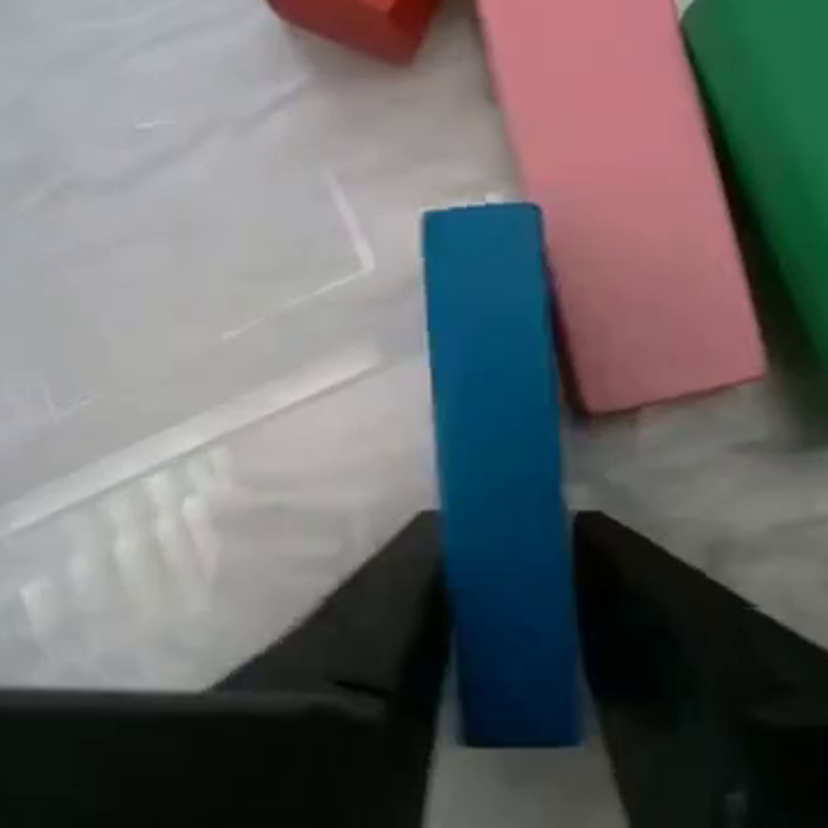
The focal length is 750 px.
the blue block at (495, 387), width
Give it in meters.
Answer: 0.013m
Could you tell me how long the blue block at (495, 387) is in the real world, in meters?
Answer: 0.058m
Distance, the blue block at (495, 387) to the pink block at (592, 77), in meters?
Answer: 0.048m
